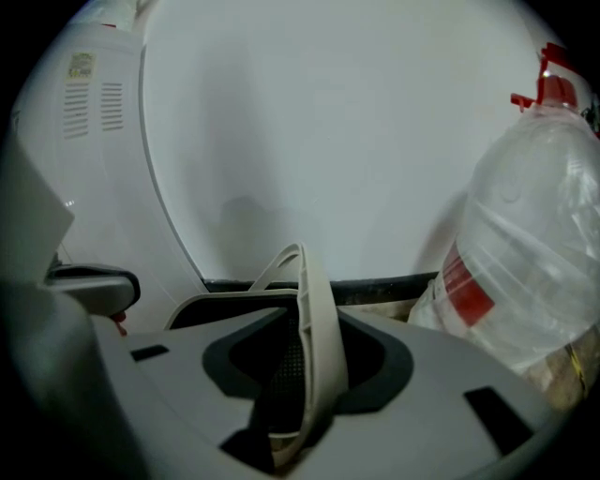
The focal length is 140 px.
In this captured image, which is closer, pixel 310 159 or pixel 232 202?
pixel 310 159

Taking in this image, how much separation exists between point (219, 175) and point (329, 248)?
0.826 feet

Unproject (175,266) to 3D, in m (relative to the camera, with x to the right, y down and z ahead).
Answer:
(-0.329, 0.072, 0.289)

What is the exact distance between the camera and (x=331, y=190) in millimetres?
222

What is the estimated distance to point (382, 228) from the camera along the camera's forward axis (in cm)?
24.6

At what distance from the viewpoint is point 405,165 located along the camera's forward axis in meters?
0.184

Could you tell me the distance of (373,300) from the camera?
0.343 metres

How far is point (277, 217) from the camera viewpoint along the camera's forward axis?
256 mm

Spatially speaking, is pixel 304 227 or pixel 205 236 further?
pixel 205 236

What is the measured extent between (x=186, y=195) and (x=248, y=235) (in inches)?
6.60

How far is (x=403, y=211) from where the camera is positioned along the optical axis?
0.224 metres

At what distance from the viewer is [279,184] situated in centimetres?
22.5

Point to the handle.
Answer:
(314, 348)

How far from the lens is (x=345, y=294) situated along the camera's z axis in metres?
0.336

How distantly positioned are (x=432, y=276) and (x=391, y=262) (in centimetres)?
15.9

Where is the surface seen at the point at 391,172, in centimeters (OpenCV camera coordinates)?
(14.2, -10.6, 19.4)

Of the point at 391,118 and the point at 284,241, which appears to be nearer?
the point at 391,118

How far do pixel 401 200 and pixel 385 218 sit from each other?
0.144 ft
